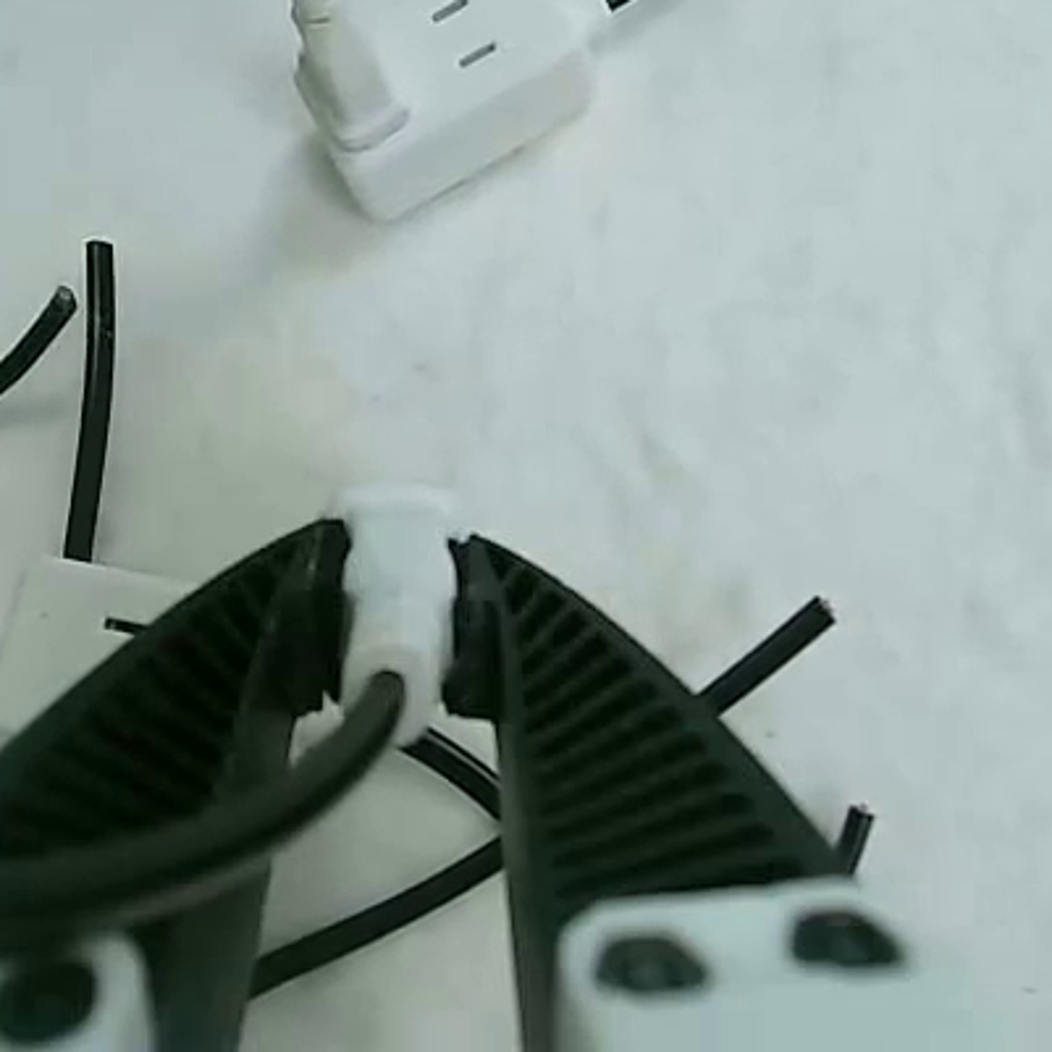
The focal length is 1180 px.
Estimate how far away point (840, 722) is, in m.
0.172
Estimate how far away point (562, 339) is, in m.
0.203
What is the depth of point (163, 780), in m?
0.097
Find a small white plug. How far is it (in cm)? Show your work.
Location: (397, 594)
Opposite edges: (347, 615), (452, 615)
Apparent span = 452 - 347 = 105 px
Actual span ≈ 1.1 cm
Distance from the camera = focal length · actual span / apparent span = 1180 · 1.1 / 105 = 12.4 cm
